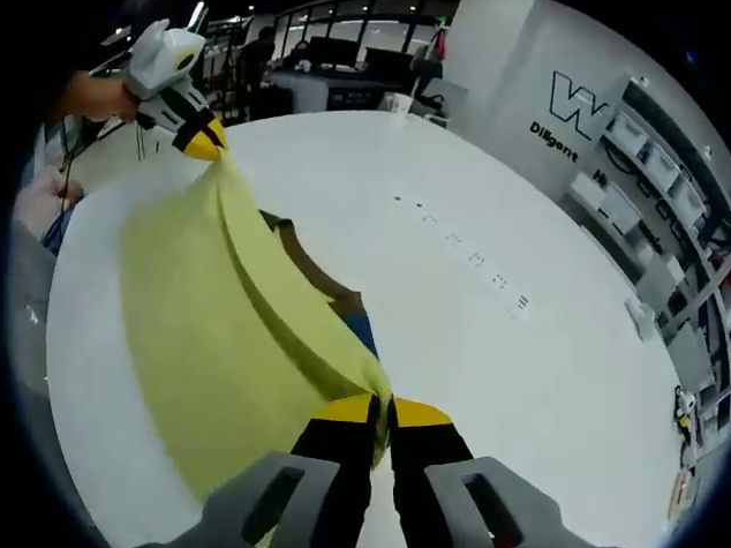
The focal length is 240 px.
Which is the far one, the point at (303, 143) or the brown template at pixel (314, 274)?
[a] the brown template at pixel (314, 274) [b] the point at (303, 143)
b
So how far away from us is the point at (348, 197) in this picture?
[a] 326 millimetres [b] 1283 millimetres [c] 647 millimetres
a
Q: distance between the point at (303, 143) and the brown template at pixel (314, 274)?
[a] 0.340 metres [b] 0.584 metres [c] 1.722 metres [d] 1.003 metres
a
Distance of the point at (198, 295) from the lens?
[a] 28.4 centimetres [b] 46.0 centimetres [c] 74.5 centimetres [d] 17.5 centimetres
d
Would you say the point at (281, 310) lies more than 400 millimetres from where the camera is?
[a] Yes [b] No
b
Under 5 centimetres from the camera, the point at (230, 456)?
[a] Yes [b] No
b
